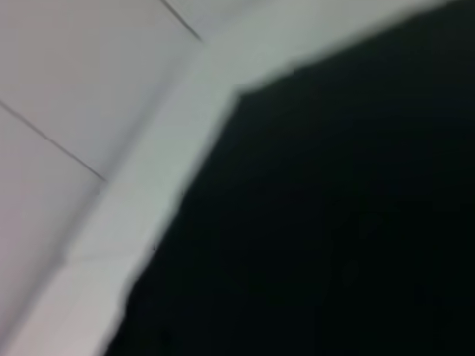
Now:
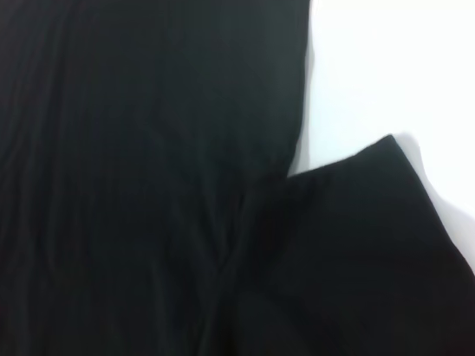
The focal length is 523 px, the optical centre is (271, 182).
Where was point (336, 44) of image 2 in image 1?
out of view
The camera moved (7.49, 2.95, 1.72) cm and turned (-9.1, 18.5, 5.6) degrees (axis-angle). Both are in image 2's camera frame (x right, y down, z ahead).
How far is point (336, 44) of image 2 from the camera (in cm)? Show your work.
Match in image 1: out of view, so can't triangulate
Depth ≈ 30.2 cm
